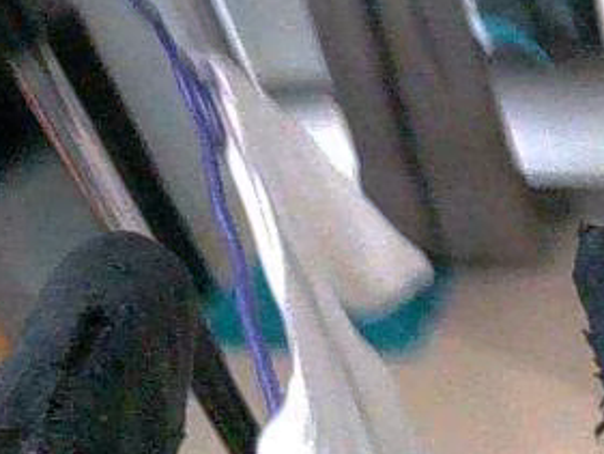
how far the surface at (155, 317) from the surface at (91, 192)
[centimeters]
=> 37.7 centimeters
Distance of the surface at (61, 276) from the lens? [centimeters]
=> 8.9 centimeters
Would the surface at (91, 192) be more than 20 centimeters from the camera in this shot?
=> yes
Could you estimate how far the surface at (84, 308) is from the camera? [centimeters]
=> 8.1 centimeters
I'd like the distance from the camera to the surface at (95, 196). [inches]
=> 17.8 inches
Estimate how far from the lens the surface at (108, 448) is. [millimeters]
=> 68 millimeters
